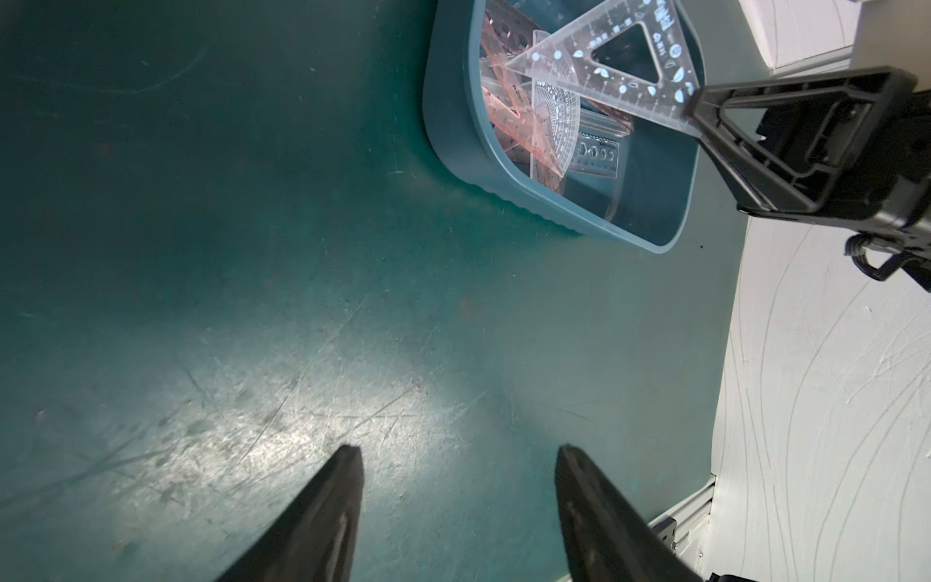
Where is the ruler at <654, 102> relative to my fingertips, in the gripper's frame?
right: 10.7 cm, up: 9.1 cm, forward: 14.0 cm
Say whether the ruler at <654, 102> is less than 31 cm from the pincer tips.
yes
